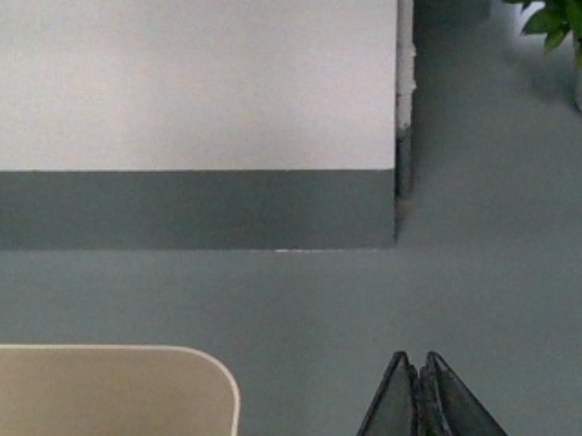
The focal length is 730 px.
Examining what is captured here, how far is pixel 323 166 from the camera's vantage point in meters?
0.865

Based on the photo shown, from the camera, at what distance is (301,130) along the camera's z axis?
2.761 ft

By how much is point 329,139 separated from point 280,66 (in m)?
0.106

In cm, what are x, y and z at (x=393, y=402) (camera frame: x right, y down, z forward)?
(1.2, 2.2, 8.5)

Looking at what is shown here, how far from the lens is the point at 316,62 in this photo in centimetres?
79.0

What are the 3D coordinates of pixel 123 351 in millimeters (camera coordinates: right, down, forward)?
(-107, 86, 477)

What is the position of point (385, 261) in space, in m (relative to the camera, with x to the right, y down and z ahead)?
(0.123, 0.056, 0.929)

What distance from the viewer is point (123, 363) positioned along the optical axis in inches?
19.04

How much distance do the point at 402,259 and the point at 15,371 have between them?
1.793ft

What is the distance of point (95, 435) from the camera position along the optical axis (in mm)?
527

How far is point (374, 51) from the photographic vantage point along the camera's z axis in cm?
77.7

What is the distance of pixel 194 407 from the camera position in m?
0.497

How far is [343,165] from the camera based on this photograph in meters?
0.865

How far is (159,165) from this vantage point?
885 millimetres
